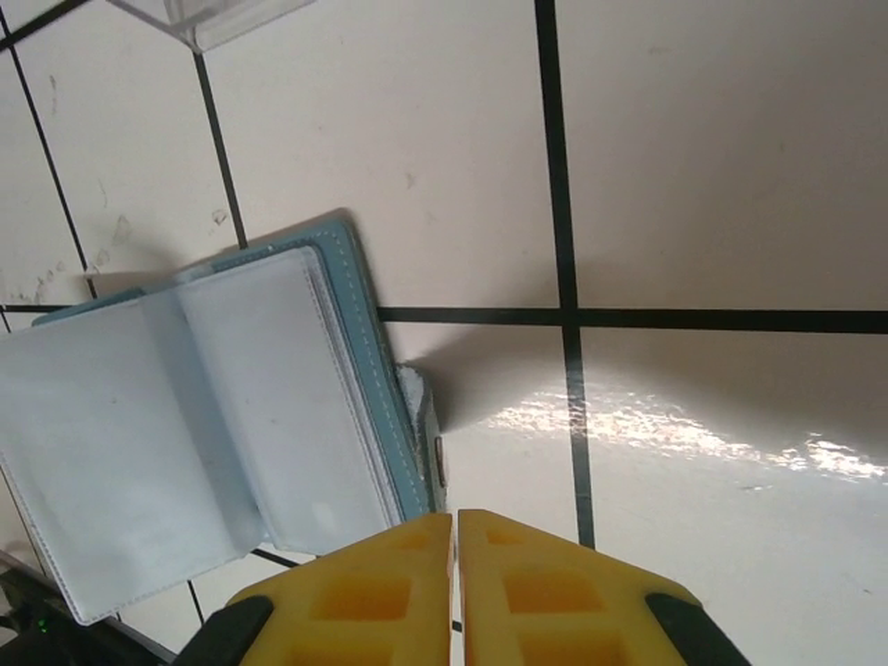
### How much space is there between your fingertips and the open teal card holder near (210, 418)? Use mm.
The open teal card holder near (210, 418) is 116 mm away.

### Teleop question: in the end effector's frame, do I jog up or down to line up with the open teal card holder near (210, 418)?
For pointing at the open teal card holder near (210, 418), the required vertical shift in the end effector's frame is down.

